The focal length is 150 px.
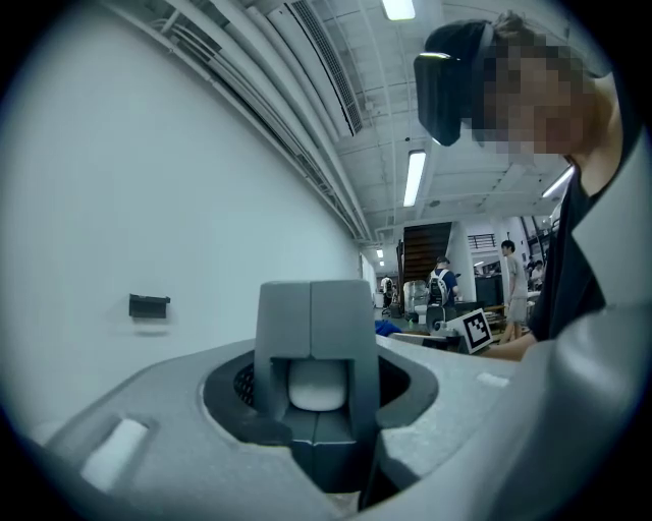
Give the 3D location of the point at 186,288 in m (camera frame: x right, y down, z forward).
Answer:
(-0.684, 0.161, 0.624)

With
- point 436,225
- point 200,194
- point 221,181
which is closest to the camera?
point 200,194

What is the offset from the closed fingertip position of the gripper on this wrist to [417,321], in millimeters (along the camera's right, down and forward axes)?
(2423, 1588, 3277)

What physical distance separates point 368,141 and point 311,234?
1.39 meters

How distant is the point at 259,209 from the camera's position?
1.16m

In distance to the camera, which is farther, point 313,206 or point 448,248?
point 448,248

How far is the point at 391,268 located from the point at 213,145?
5.05 m

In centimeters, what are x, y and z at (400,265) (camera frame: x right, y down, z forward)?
(243.1, 25.0, 441.7)

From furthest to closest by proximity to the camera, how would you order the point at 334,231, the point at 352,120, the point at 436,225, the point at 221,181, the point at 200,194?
the point at 436,225, the point at 334,231, the point at 352,120, the point at 221,181, the point at 200,194

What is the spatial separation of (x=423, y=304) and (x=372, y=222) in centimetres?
252.1

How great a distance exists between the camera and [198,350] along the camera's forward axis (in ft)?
1.99

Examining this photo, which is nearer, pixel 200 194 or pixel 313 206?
pixel 200 194

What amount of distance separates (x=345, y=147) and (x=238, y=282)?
6.410ft

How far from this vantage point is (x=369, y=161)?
6.248 ft

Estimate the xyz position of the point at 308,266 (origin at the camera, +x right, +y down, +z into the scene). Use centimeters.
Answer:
(-16.1, 10.7, 179.2)

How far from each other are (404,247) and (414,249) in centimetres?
29.0

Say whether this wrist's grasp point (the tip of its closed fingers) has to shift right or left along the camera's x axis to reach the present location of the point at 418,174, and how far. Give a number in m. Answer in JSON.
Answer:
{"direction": "right", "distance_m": 1.214}

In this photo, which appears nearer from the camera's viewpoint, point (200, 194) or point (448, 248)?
point (200, 194)

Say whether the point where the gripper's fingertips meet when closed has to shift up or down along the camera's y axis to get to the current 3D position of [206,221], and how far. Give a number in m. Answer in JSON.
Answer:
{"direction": "up", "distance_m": 0.261}

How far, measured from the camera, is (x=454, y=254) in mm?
3224

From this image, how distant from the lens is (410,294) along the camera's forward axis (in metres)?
3.80

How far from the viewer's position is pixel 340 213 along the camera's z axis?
2751mm

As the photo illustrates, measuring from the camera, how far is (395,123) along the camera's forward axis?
130.6 centimetres

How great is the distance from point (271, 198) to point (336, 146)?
116.6 centimetres

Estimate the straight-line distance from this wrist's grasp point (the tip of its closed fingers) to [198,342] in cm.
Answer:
92.5

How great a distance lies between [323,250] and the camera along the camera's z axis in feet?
7.38

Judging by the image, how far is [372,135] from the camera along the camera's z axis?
59.51 inches
